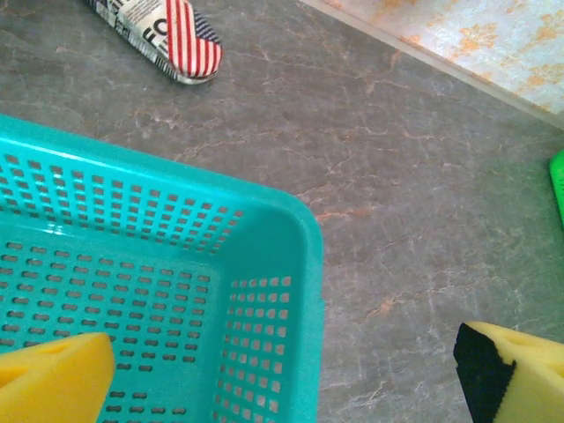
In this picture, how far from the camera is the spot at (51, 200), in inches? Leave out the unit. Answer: 8.5
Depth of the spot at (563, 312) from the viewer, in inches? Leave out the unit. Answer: 18.1
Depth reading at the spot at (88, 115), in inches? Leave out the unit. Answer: 11.4
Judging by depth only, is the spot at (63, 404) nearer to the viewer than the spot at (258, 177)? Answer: Yes
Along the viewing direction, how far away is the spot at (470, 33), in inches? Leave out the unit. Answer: 18.9
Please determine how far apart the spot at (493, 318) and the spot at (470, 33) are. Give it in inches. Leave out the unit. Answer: 15.0
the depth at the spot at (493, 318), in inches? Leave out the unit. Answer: 16.0
